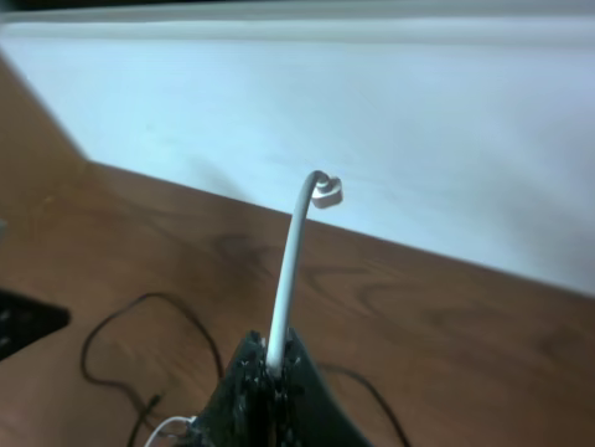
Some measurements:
More than 290 millimetres between the camera and the point at <206, 80>?
A) No B) Yes
B
The point at <16, 428> to the point at <534, 319>, how far?
A) 810 millimetres B) 494 millimetres C) 184 millimetres D) 301 millimetres
A
I want to know how far the point at <493, 317> is from the point at <67, 380>.
A) 7197 millimetres B) 683 millimetres C) 3283 millimetres D) 1498 millimetres
B
Of the point at <169, 328> and the point at <493, 317>, which lies nearer to the camera?
A) the point at <169, 328> B) the point at <493, 317>
B
How far off is the point at <67, 380> from whoever took this picture?
A) 1435 millimetres B) 299 millimetres C) 136 millimetres D) 655 millimetres
D
Along the viewing direction, how far away is the point at <16, 428>?
A) 276 millimetres B) 414 millimetres C) 620 millimetres
C
